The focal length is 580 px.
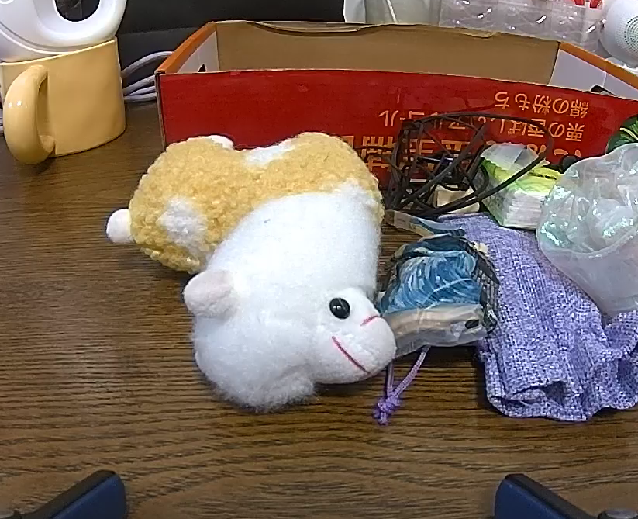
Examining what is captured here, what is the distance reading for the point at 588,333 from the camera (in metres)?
0.18

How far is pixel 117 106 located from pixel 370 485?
1.163 feet

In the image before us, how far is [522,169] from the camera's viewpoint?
0.27 meters

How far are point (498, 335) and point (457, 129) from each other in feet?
0.51

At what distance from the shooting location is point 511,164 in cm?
27.2

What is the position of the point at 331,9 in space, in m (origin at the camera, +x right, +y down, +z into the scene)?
(0.012, -0.235, 0.509)

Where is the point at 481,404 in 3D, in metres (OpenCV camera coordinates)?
(0.054, 0.047, 0.183)

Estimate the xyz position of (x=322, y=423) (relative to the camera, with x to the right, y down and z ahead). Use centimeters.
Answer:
(0.1, 5.1, 17.6)

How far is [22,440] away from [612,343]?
197mm

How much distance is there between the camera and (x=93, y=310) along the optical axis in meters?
0.23

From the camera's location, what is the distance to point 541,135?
0.31 meters

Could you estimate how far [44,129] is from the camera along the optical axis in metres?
0.37

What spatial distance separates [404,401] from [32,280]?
0.18 meters

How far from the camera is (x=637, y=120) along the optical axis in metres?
0.31

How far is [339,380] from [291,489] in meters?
0.04

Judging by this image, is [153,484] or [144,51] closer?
[153,484]

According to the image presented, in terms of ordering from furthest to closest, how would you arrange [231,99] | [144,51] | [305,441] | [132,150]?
1. [144,51]
2. [132,150]
3. [231,99]
4. [305,441]

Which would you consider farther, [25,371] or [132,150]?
[132,150]

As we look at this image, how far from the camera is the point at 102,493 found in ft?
0.39

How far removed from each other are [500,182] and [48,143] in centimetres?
29.9

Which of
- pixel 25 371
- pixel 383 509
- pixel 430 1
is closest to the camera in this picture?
pixel 383 509

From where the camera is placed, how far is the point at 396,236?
282 mm

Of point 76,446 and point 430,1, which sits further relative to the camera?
point 430,1
